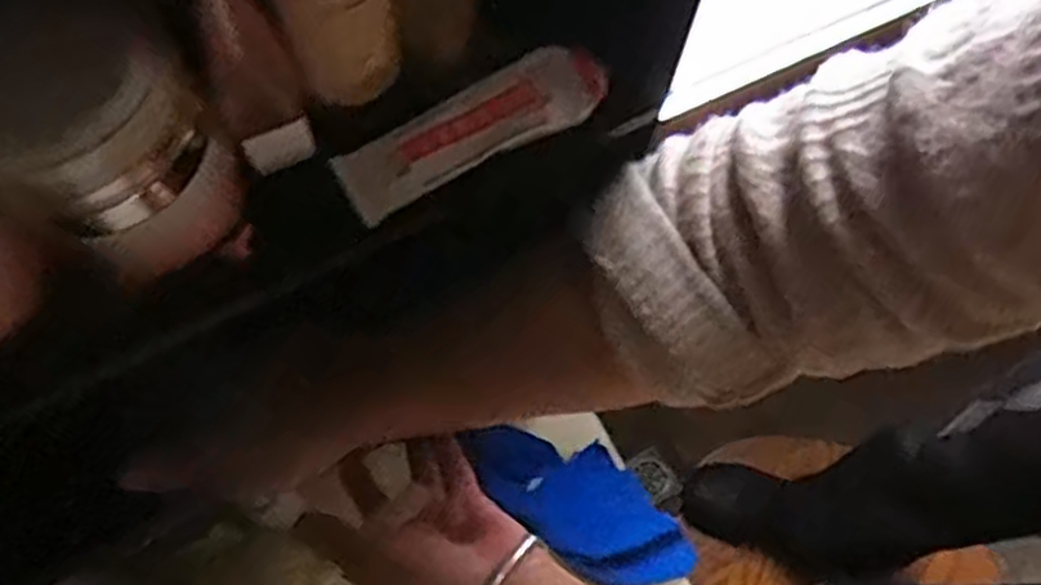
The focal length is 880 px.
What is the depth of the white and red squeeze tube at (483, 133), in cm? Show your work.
Opposite edges: (345, 195), (601, 64)
Real span ≈ 9.3 cm
Span in the image = √((601 − 345)² + (195 − 64)²) = 288 px
Distance = focal length × real span ÷ span in the image = 880 × 9.3 ÷ 288 = 28.4 cm
